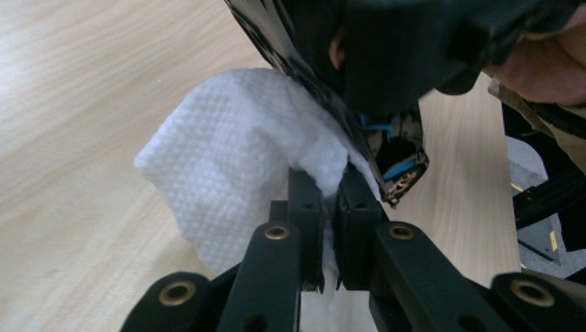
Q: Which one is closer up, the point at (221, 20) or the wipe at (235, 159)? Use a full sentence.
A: Of the wipe at (235, 159) and the point at (221, 20), the one nearer the lens is the wipe at (235, 159).
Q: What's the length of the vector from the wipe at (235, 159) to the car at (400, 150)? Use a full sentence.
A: The car at (400, 150) lies at a distance from the wipe at (235, 159) of about 5.8 centimetres.
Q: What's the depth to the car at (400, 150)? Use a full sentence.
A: Seen from the camera, the car at (400, 150) lies at a depth of 10.8 centimetres.
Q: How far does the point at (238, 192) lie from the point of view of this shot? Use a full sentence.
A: Relative to the camera, the point at (238, 192) sits at a depth of 10.3 centimetres.
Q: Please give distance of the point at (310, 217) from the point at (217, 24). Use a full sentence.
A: The point at (310, 217) and the point at (217, 24) sit about 24.5 centimetres from each other.
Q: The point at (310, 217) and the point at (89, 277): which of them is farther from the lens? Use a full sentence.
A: Of the point at (310, 217) and the point at (89, 277), the more distant from the viewpoint is the point at (89, 277).
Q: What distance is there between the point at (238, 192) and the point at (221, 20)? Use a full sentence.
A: The distance of the point at (238, 192) from the point at (221, 20) is about 22.4 centimetres.
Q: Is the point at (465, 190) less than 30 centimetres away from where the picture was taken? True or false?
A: True.
